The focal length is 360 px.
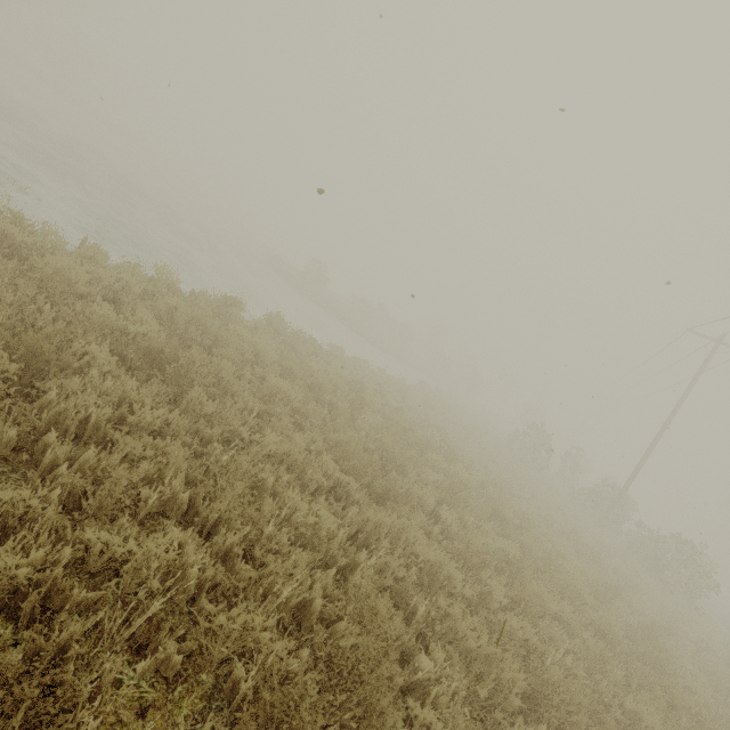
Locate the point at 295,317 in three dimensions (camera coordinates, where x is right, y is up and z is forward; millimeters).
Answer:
(-3465, 2377, 18328)

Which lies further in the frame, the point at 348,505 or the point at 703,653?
the point at 703,653

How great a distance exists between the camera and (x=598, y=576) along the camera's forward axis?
925 centimetres

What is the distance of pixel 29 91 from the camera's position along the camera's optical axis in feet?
85.5

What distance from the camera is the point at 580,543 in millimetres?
12234

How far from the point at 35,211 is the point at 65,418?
764 cm

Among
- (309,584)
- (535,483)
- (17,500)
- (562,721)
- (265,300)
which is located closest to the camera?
(17,500)

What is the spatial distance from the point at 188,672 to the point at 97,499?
143 cm

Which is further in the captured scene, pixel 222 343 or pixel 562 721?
pixel 222 343

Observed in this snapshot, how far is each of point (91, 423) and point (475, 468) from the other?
34.7ft

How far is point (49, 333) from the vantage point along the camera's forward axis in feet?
12.8

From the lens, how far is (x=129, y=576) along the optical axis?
8.67ft

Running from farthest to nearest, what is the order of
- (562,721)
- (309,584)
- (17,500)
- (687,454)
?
(687,454) → (562,721) → (309,584) → (17,500)

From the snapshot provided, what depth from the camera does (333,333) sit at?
72.0ft

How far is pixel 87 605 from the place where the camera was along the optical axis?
95.0 inches

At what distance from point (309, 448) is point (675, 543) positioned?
20.1 metres

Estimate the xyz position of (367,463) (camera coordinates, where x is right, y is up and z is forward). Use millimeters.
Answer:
(47, -1642, 6074)

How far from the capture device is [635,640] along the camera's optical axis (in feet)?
26.0

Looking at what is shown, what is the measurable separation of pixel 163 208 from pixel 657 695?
24.8 meters
